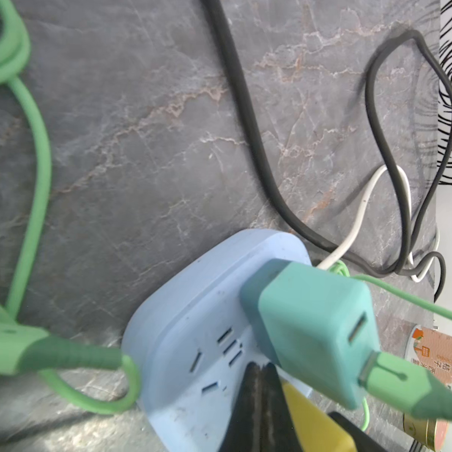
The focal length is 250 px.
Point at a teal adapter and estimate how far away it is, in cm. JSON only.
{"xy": [307, 308], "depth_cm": 8.4}
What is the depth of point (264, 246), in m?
0.114
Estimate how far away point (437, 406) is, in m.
0.073
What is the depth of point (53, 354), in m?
0.065
